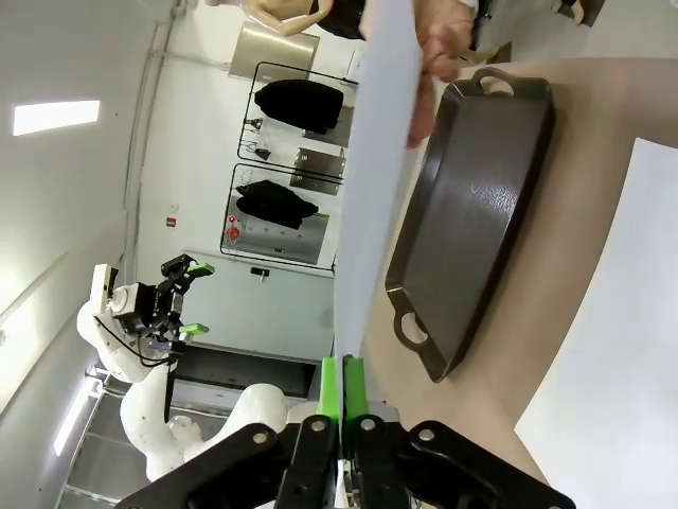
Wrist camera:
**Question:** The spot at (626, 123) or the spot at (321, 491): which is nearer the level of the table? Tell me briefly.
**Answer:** The spot at (626, 123) is lower.

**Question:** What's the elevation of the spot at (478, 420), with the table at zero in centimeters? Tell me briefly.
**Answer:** It's 0.0cm up.

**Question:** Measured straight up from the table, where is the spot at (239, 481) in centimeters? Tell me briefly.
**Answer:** It's 27.3cm up.

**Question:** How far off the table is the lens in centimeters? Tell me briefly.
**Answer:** The camera is at 27.7cm.

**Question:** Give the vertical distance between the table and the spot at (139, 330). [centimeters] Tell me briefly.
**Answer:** Its height is 44.1cm.

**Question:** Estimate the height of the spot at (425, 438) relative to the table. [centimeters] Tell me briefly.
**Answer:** Its height is 22.6cm.

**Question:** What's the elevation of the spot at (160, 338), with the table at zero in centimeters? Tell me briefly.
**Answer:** Its height is 39.9cm.

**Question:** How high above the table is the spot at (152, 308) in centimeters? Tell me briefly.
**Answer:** It's 42.1cm up.

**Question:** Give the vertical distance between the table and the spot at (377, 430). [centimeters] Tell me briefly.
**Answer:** It's 23.7cm up.

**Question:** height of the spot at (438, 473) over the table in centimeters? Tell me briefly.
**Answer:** Its height is 22.4cm.

